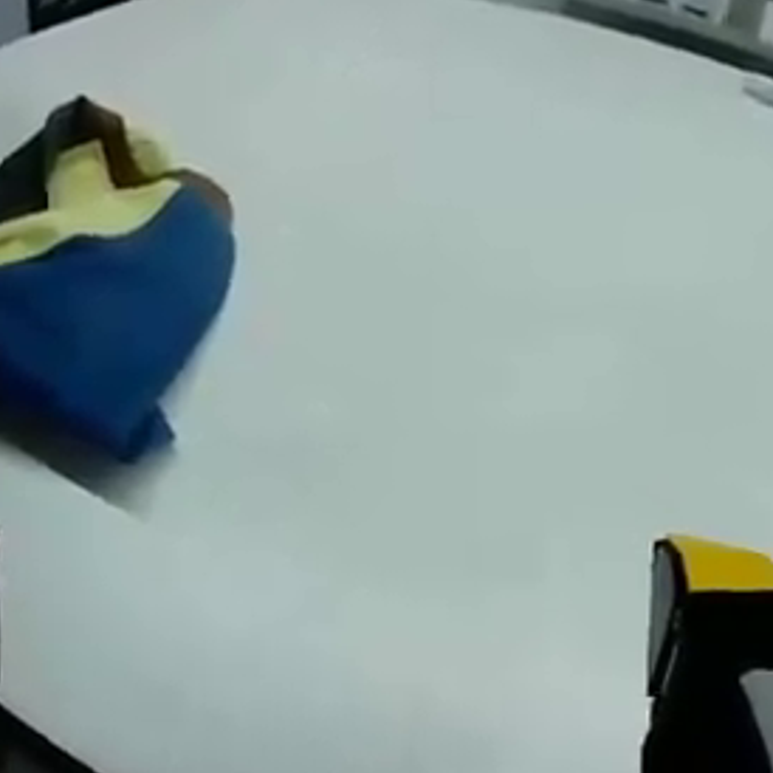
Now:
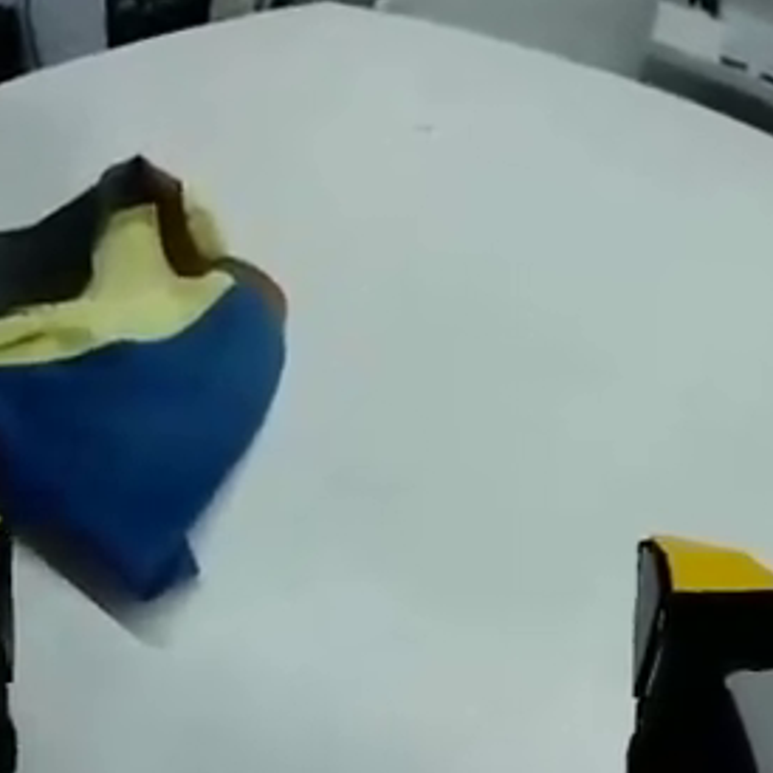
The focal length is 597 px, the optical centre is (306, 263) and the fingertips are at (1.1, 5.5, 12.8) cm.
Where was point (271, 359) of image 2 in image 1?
[223, 254]
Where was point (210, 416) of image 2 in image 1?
[172, 301]
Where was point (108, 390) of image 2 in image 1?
[77, 282]
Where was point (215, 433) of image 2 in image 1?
[179, 315]
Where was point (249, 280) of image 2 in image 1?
[196, 184]
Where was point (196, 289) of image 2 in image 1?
[148, 194]
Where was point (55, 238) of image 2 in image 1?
[9, 179]
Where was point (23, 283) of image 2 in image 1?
out of view
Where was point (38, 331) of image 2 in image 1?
[6, 236]
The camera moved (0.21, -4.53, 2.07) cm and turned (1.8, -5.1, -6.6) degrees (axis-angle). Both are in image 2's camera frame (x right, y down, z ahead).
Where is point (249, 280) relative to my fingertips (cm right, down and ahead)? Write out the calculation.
Same point in image 1: (196, 184)
Lens distortion: small
Corrected for the turn = (196, 184) rotated by (-1.8, 5.1, 6.6) degrees = (259, 195)
Shift in y = 195 - 280 = -85 px
Pixels from centre = 195 - 263 = -68 px
Depth = (focal length × move down - pixels from centre × move ahead) / shift = (597 × (-4.53) - (-68) × 2.07) / (-85) = (-2704.41 - (-140.76)) / (-85) = -2563.65 / (-85) = 30.2 cm
Right of the camera = (x - centre x) × depth / focal length = (249 - 306) × 30.2 / 597 = -2.9 cm
Down from the camera = (y - centre y) × depth / focal length = (280 - 263) × 30.2 / 597 = 0.9 cm
From the fingertips = (right, down, depth) - fingertips = (-2.9, 0.9, 30.2) - (1.1, 5.5, 12.8) = (-4.0, -4.6, 17.4) cm
Between the fingers? no
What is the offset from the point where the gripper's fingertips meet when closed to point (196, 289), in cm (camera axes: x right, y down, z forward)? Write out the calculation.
Same point in image 1: (148, 194)
Lens distortion: small
Corrected for the turn = (148, 194) rotated by (-1.8, 5.1, 6.6) degrees = (212, 200)
Shift in y = 200 - 289 = -89 px
Pixels from centre = 200 - 263 = -63 px
Depth = (focal length × move down - pixels from centre × move ahead) / shift = (597 × (-4.53) - (-63) × 2.07) / (-89) = (-2704.41 - (-130.41)) / (-89) = -2574 / (-89) = 28.9 cm
Right of the camera = (x - centre x) × depth / focal length = (196 - 306) × 28.9 / 597 = -5.3 cm
Down from the camera = (y - centre y) × depth / focal length = (289 - 263) × 28.9 / 597 = 1.3 cm
From the fingertips = (right, down, depth) - fingertips = (-5.3, 1.3, 28.9) - (1.1, 5.5, 12.8) = (-6.4, -4.2, 16.1) cm
Between the fingers? no
